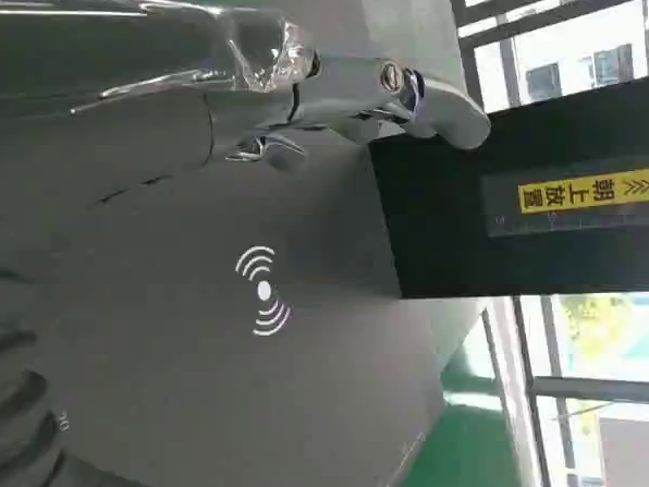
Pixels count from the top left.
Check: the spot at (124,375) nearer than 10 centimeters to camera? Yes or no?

No.

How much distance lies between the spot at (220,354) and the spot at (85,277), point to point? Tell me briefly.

8.7 centimeters

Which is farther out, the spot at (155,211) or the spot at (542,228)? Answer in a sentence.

The spot at (542,228) is deeper.

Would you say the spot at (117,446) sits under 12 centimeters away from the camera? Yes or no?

No.

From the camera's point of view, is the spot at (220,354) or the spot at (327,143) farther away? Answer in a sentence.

It's the spot at (327,143).

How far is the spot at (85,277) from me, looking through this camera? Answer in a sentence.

The spot at (85,277) sits about 19.4 centimeters away.

